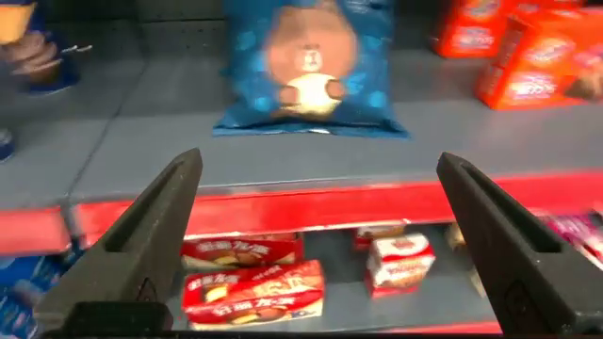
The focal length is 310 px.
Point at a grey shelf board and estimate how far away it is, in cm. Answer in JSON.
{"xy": [447, 302], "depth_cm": 60.0}
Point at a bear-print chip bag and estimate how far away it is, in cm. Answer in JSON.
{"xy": [306, 71], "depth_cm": 28.4}
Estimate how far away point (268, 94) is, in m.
0.29
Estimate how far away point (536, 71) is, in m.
0.34
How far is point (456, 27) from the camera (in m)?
0.45
